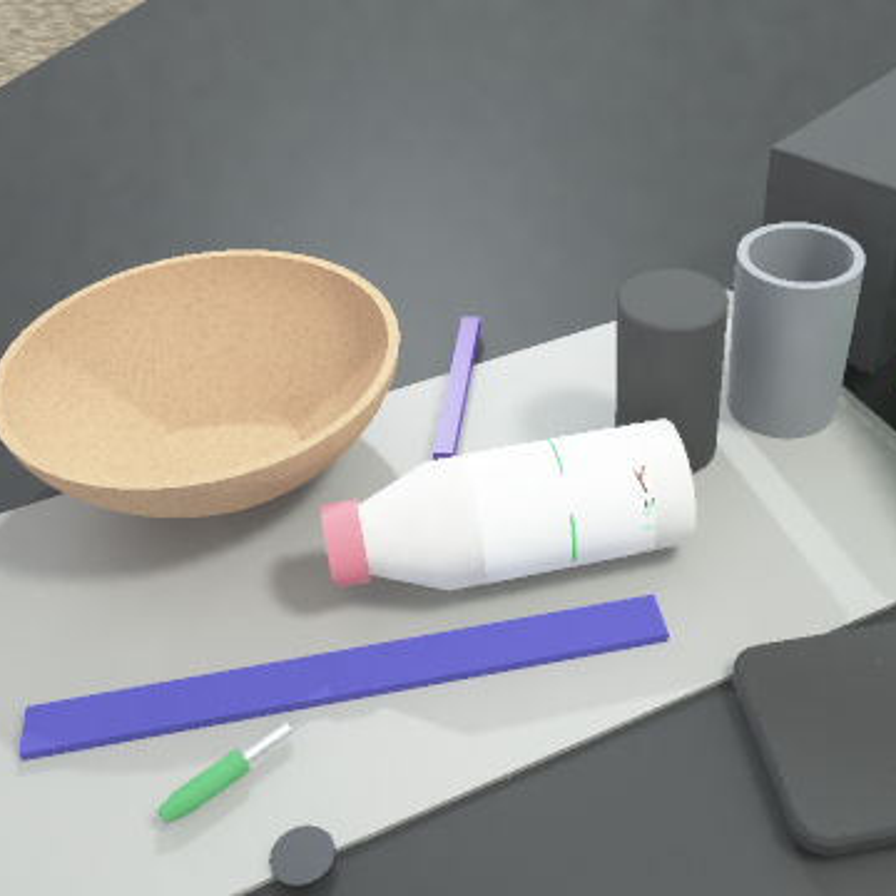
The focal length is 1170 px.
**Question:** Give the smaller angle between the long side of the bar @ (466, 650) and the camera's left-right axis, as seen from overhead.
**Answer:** 8°.

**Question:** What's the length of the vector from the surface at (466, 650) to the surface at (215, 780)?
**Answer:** 9.2cm.

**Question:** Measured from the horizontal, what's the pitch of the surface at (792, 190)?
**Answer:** 90°.

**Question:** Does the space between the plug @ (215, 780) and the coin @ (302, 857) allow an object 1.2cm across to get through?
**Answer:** Yep.

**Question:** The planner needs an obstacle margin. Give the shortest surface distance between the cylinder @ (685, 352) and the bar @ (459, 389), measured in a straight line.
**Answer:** 6.7cm.

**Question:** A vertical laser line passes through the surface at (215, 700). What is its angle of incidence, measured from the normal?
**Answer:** 0°.

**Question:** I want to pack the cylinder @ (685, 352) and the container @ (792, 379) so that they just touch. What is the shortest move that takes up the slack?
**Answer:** 1.3cm.

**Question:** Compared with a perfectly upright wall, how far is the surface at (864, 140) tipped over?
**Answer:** 90°.

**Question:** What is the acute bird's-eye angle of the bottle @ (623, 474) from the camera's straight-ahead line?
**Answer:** 84°.

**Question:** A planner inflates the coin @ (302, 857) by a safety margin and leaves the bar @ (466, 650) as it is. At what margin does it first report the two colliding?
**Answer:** 4.6cm.

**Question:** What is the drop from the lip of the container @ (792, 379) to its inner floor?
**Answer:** 7.3cm.

